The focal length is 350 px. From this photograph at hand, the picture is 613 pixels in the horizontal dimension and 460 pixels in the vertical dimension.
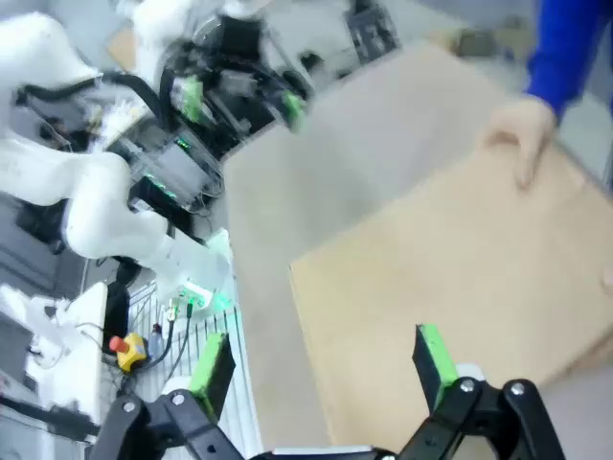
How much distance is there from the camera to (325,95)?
2.541ft

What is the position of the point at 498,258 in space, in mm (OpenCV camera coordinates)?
(180, 20, 301)

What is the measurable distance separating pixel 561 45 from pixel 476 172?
0.631 feet

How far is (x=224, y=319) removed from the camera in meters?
0.734

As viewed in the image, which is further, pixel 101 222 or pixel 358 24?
pixel 358 24

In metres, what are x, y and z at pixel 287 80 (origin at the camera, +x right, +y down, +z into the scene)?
(-0.025, -0.164, 0.339)

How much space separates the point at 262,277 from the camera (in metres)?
0.567

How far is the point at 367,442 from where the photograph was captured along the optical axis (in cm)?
25.6

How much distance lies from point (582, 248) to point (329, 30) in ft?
11.088

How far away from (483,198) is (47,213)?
2.500 m

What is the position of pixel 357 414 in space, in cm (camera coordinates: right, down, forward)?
(4.0, 15.4, 27.4)

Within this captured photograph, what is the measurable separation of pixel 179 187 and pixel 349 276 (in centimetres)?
204.9

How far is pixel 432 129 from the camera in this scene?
0.554 metres

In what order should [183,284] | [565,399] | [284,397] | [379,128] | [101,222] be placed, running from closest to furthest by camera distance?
[565,399]
[284,397]
[101,222]
[379,128]
[183,284]

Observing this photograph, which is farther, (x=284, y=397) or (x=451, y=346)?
(x=284, y=397)

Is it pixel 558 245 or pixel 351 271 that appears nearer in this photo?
pixel 558 245

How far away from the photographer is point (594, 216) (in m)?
0.265

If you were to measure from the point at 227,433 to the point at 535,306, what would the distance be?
57.9 cm

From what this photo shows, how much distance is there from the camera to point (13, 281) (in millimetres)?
2175

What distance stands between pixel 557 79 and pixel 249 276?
21.33 inches

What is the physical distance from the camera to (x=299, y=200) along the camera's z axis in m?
0.621

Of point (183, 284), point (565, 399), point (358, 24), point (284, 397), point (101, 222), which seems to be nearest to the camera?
point (565, 399)

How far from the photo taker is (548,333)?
0.240 meters
